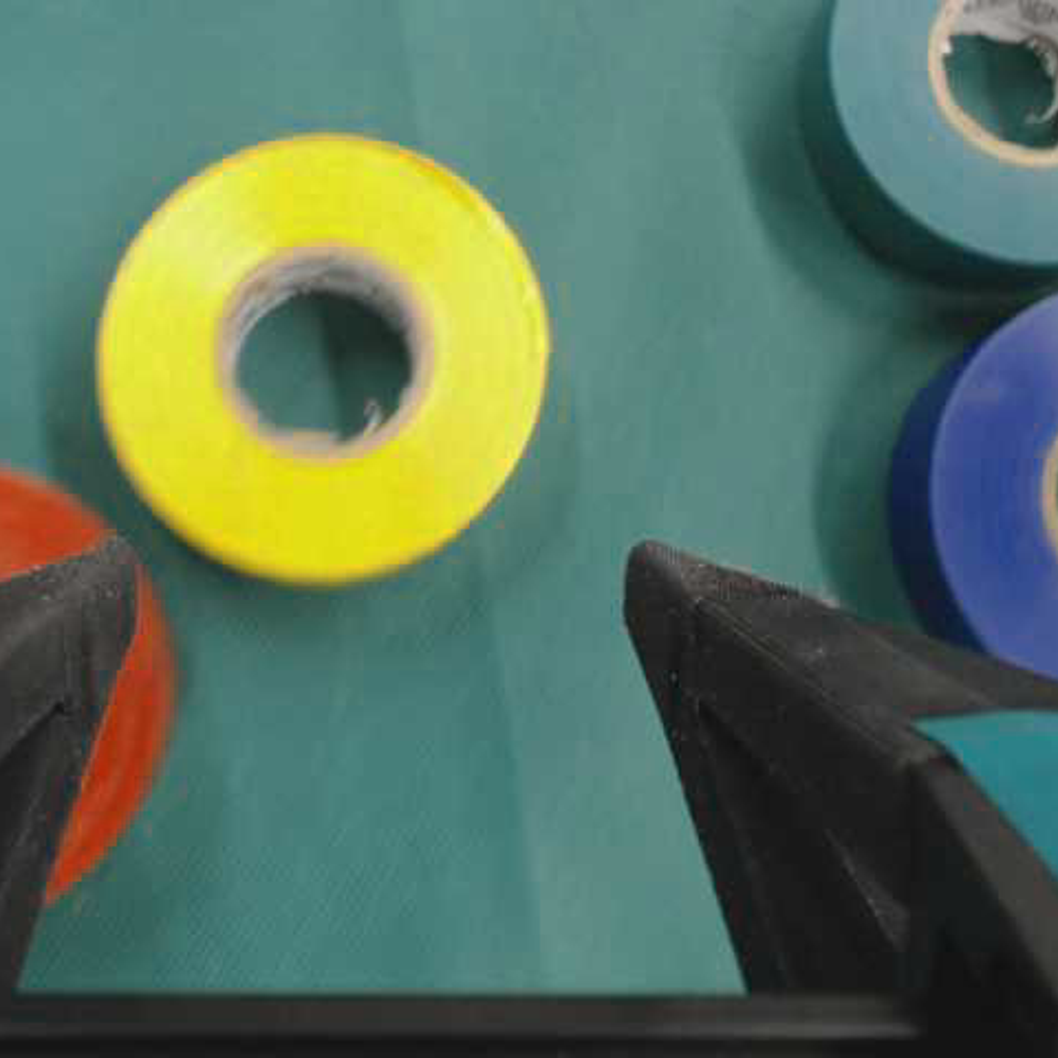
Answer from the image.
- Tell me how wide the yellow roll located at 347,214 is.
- 0.076 m
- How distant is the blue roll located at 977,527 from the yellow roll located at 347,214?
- 0.117 m
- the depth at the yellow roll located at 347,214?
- 0.235 m
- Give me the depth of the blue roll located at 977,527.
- 0.231 m
